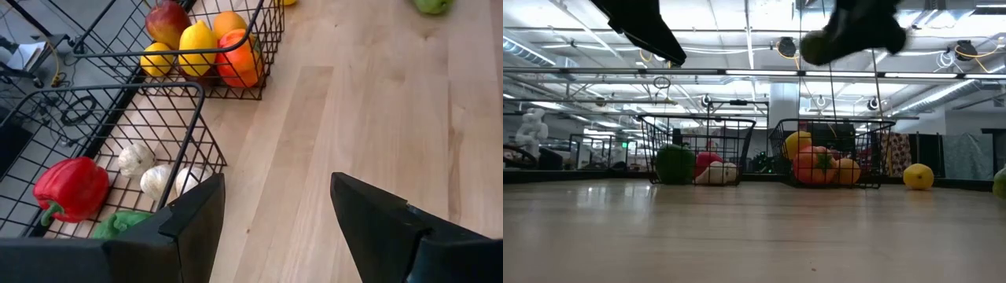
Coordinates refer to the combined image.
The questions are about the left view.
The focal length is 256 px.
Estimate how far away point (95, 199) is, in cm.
34.1
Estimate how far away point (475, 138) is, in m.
0.268
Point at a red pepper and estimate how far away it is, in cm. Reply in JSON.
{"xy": [71, 188], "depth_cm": 31.6}
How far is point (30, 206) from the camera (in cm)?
39.0
